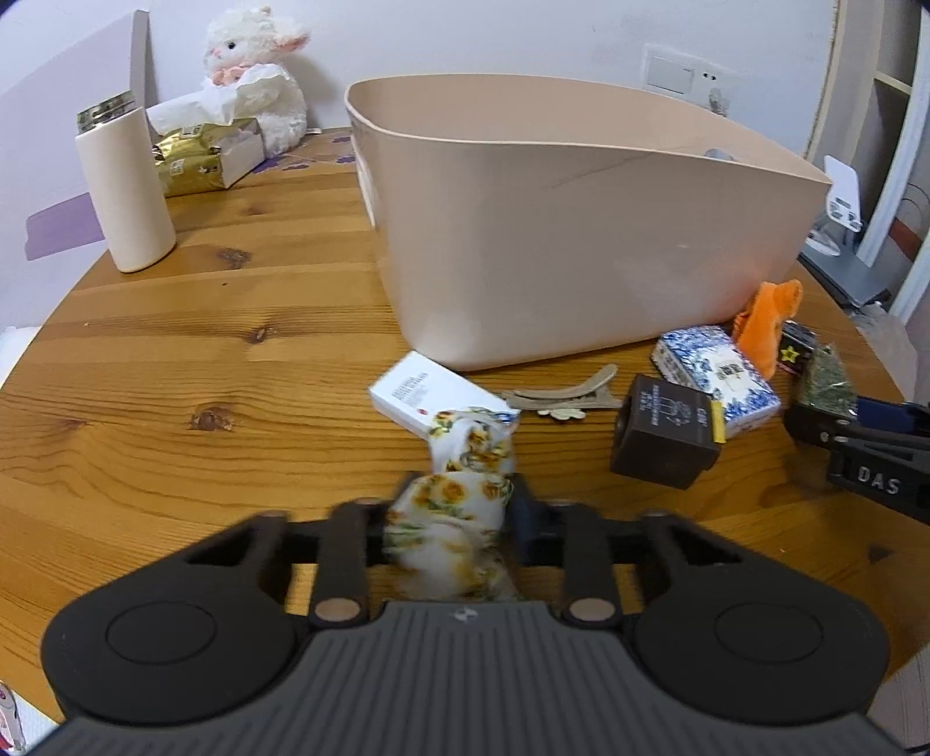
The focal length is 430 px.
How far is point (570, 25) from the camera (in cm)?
45.9
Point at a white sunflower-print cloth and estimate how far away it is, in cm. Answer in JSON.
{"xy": [443, 523], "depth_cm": 10.2}
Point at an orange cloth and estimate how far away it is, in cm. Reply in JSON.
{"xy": [757, 326], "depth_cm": 20.4}
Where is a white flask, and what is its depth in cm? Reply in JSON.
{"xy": [127, 156], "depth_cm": 21.8}
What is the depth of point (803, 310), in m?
0.283
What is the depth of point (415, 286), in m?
0.172
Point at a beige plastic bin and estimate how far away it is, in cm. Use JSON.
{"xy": [540, 216], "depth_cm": 14.3}
